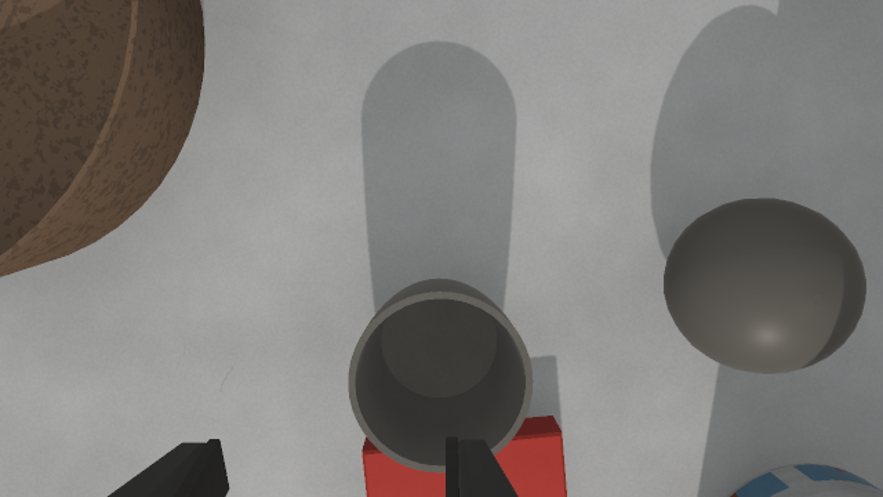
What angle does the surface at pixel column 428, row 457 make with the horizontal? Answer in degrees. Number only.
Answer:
89
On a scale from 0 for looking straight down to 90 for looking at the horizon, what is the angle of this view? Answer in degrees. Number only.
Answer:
4
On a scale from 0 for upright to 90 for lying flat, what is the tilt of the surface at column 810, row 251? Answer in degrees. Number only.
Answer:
64
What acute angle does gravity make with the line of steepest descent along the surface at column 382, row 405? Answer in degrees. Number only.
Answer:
3
